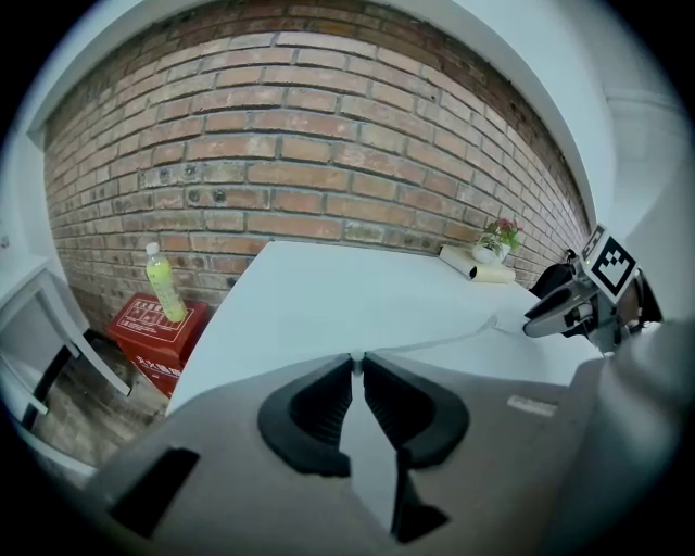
Looking through the camera, the spot at (291, 305) is about 19 cm away.
The tape at (432, 341) appears at a camera distance of 18 cm.
As far as I can tell, the spot at (282, 130) is 27 cm from the camera.
